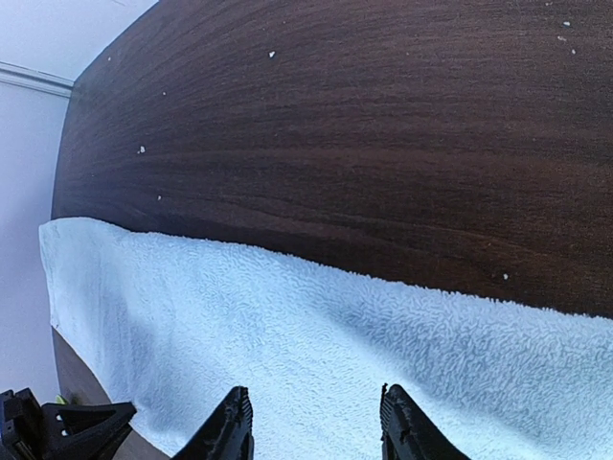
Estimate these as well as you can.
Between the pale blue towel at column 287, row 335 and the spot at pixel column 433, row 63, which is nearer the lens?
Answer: the spot at pixel column 433, row 63
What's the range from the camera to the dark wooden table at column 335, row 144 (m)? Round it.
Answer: 0.13 metres
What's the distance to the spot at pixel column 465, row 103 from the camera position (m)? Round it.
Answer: 0.11 metres
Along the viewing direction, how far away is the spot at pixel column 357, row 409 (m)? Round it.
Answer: 0.11 metres
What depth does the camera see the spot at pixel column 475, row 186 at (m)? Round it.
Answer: 0.10 metres
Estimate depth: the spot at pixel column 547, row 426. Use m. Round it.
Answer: 0.07 metres
